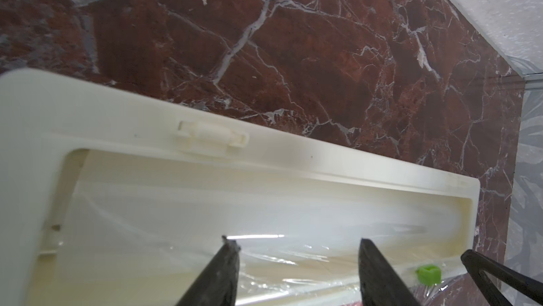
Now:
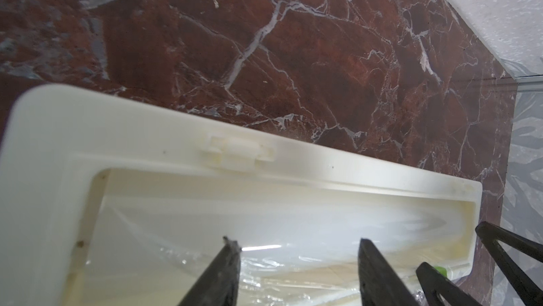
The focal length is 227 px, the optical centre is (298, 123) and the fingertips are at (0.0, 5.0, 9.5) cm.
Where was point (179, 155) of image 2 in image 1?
[153, 139]
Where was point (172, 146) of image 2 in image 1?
[143, 130]
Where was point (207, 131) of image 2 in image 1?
[177, 115]
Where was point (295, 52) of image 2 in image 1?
[285, 48]
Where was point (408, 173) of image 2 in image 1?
[397, 166]
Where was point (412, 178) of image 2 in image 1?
[401, 171]
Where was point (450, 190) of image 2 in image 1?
[444, 186]
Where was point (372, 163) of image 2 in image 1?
[356, 154]
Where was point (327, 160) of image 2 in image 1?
[306, 149]
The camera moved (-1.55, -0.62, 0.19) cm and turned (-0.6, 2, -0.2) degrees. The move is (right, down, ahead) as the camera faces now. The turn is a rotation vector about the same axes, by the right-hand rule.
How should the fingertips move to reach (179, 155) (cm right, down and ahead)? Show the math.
Same point in image 1: (153, 139)
Lens distortion: small
Without the rotation = (153, 139) rotated by (0.6, -2, 0.2) degrees = (142, 136)
Shift in x = 142 - 179 = -37 px
Pixels from centre = 142 - 298 = -156 px
Depth = (focal length * move right - pixels from centre * move ahead) / shift = (227 * (-1.55) - (-156) * 0.19) / (-37) = (-351.85 - (-29.64)) / (-37) = -322.21 / (-37) = 8.7 cm
Right of the camera = (x - centre x) * depth / focal length = (179 - 298) * 8.7 / 227 = -4.6 cm
Down from the camera = (y - centre y) * depth / focal length = (155 - 123) * 8.7 / 227 = 1.2 cm
Offset = (right, down, depth) - fingertips = (-4.6, 1.2, 8.7) - (0.0, 5.0, 9.5) = (-4.6, -3.8, -0.8) cm
If I closed now, would that point be between the fingertips? no
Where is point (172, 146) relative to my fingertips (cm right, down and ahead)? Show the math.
Same point in image 1: (143, 130)
Lens distortion: small
Without the rotation = (143, 130) rotated by (0.6, -2, 0.2) degrees = (131, 127)
Shift in x = 131 - 172 = -41 px
Pixels from centre = 131 - 298 = -167 px
Depth = (focal length * move right - pixels from centre * move ahead) / shift = (227 * (-1.55) - (-167) * 0.19) / (-41) = (-351.85 - (-31.73)) / (-41) = -320.12 / (-41) = 7.8 cm
Right of the camera = (x - centre x) * depth / focal length = (172 - 298) * 7.8 / 227 = -4.3 cm
Down from the camera = (y - centre y) * depth / focal length = (146 - 123) * 7.8 / 227 = 0.8 cm
Offset = (right, down, depth) - fingertips = (-4.3, 0.8, 7.8) - (0.0, 5.0, 9.5) = (-4.3, -4.2, -1.7) cm
If I closed now, would that point be between the fingertips? no
